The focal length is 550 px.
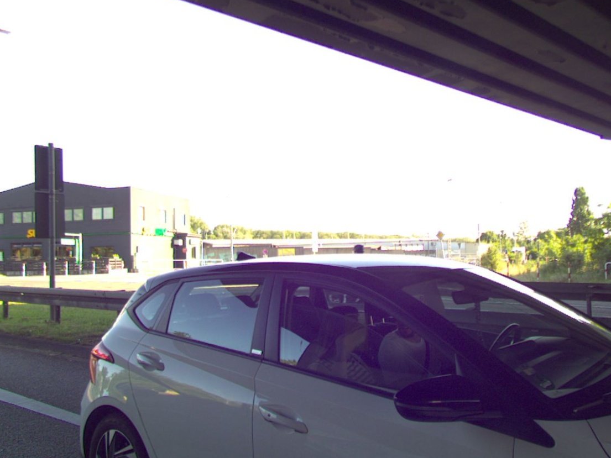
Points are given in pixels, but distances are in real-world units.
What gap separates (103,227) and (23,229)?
29.3ft

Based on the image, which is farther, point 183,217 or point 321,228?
point 183,217

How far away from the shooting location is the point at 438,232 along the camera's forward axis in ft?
100

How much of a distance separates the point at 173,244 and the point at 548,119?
1743 inches

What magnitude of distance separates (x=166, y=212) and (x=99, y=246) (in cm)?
739

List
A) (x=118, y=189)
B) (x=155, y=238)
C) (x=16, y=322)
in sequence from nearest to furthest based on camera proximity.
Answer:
(x=16, y=322), (x=118, y=189), (x=155, y=238)

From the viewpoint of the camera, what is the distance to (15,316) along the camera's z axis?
40.3 feet

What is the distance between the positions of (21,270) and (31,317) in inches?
1560

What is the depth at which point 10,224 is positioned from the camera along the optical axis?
5157cm

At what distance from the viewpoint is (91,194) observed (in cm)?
4901

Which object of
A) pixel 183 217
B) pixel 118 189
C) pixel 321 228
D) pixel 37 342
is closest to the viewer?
pixel 37 342

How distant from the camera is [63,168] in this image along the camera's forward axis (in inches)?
453

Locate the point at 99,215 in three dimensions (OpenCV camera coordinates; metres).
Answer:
(-18.29, -1.18, 48.88)

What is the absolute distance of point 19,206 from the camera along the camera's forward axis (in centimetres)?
5127

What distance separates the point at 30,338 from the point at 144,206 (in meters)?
42.3

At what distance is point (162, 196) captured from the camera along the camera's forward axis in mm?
52559

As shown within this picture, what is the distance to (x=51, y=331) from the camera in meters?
9.44

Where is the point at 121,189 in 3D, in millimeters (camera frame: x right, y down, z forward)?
(-16003, -3277, 48116)

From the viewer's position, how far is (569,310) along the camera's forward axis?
2.67 metres

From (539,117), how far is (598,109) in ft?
4.47

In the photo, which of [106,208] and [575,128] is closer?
[575,128]

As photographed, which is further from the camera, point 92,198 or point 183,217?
point 183,217

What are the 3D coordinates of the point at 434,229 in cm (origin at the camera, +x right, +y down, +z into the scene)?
(714, 1, 3050)
